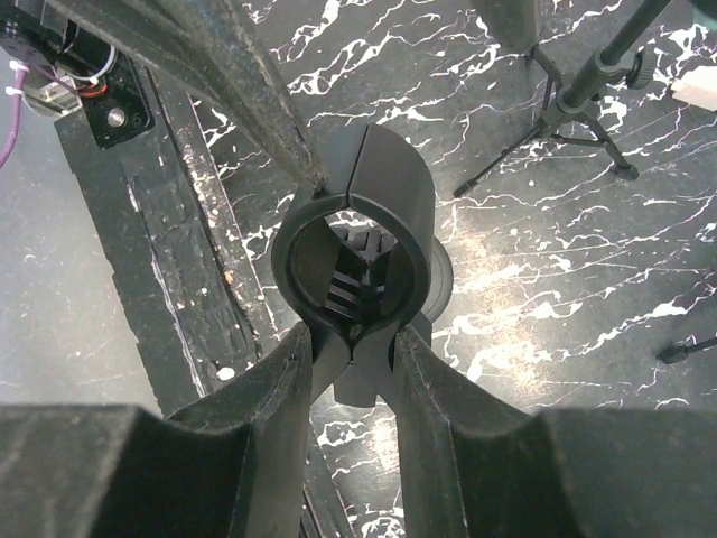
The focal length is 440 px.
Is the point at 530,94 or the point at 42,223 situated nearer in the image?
the point at 530,94

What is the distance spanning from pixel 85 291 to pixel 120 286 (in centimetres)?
4.4

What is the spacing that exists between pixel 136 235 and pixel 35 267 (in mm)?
133

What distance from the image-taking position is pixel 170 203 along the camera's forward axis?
477 mm

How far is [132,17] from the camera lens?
3.76 inches

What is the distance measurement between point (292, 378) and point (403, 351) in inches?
1.27

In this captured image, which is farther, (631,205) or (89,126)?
(89,126)

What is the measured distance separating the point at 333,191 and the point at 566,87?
28.6 centimetres

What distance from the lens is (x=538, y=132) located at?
1.295 ft

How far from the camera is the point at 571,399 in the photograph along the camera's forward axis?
413 mm

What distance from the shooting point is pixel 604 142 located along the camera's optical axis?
363mm

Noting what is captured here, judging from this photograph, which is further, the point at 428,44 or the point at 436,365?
the point at 428,44

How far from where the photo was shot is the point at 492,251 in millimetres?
424

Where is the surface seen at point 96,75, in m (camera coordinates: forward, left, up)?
(0.466, 0.281, 0.212)

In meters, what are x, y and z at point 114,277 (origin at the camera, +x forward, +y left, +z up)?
(0.483, 0.270, -0.004)

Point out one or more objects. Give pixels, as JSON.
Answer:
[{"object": "black clip", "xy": [352, 230]}]

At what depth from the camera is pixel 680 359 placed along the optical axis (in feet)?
1.255

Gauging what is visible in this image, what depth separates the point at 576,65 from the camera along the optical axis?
1.353 feet
